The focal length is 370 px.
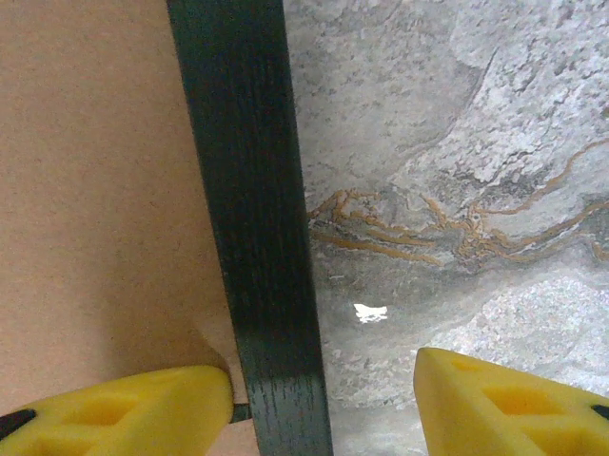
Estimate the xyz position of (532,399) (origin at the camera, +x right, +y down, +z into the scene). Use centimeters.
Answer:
(4.3, 3.2, 7.0)

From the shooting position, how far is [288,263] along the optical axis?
7.5 centimetres

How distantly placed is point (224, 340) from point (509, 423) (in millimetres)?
62

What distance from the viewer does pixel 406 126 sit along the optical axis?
0.092 metres

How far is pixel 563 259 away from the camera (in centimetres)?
11.0

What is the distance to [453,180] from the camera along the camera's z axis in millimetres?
98

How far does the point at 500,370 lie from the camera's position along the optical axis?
0.250 ft

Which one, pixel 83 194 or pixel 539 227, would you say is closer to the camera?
pixel 83 194

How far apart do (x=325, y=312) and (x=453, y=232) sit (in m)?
0.043

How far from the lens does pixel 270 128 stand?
0.067 metres

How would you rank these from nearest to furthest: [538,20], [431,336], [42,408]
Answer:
[42,408]
[538,20]
[431,336]

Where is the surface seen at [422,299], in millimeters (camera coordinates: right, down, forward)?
(35, 21, 110)

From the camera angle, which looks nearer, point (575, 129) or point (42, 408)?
point (42, 408)

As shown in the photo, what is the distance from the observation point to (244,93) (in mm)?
65

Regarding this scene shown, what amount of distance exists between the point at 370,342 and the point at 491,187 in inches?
2.23

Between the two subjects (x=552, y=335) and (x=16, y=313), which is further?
(x=552, y=335)

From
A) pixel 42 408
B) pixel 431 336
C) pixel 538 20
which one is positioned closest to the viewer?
pixel 42 408

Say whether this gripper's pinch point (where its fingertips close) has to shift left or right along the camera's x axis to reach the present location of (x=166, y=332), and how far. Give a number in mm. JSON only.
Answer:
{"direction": "left", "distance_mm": 34}

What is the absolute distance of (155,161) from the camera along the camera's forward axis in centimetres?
7.6

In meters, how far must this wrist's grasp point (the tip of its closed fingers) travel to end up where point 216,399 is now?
0.024

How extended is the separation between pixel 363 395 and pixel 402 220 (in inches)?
2.36

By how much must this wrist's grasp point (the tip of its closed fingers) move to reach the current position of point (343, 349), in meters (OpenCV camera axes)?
(0.011, 0.001, 0.020)

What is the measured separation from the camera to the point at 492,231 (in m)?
0.104

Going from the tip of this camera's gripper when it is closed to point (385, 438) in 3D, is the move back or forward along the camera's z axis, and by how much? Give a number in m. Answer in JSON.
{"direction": "forward", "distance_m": 0.034}

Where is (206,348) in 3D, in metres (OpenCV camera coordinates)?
(-0.024, 0.029, 0.090)

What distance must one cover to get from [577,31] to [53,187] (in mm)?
124

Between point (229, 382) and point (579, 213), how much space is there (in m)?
0.107
